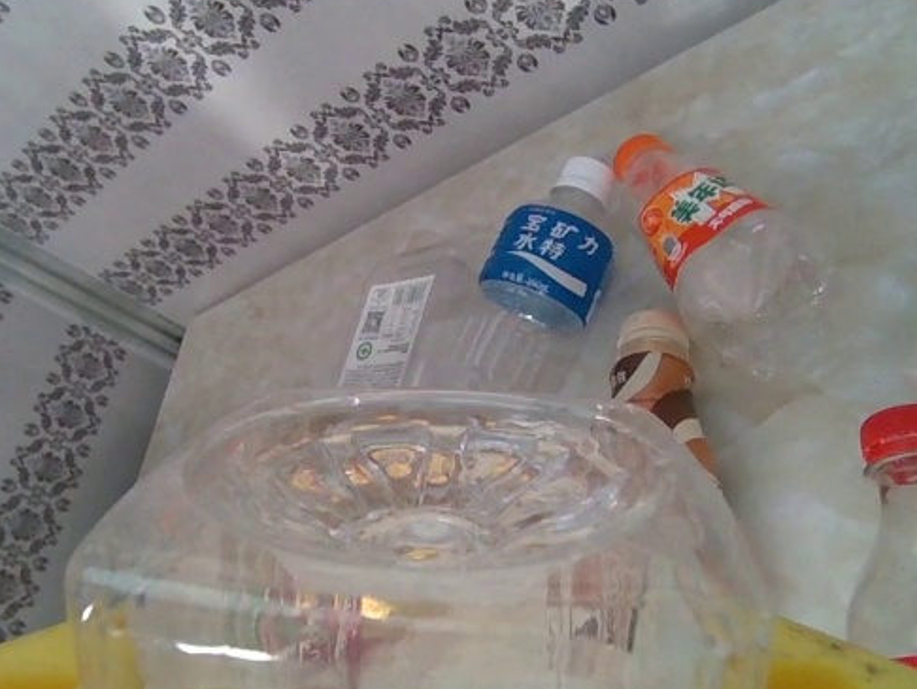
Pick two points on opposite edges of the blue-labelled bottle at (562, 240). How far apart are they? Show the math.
Physical size ≈ 5.8 cm
Opposite edges: (510, 215), (609, 262)
Size in the image = √((609 − 510)² + (262 − 215)²) = 110 px
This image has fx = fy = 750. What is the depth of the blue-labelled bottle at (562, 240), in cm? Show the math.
Distance = focal length × physical size / size in the image = 750 × 5.8 / 110 = 39.5 cm
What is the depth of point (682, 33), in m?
0.469
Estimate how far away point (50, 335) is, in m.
0.784
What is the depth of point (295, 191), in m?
0.647
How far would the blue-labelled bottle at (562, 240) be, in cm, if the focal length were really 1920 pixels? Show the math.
Distance = focal length × physical size / size in the image = 1920 × 5.8 / 110 = 101.2 cm
